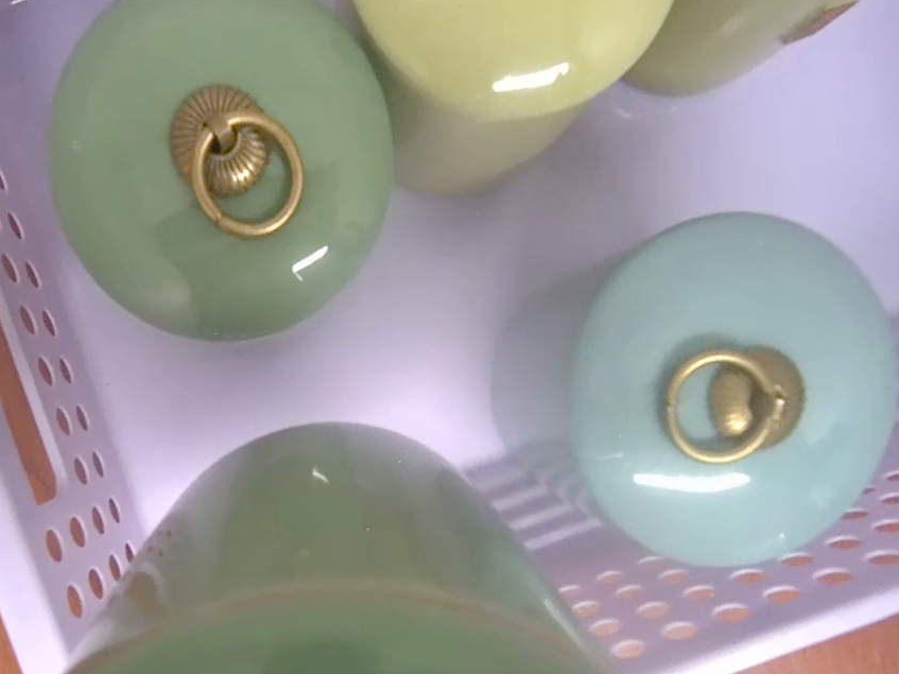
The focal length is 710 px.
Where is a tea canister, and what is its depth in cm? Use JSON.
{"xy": [220, 139], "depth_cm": 15.6}
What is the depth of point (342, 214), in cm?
16.6
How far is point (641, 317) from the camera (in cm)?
17.0
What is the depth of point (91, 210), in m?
0.164
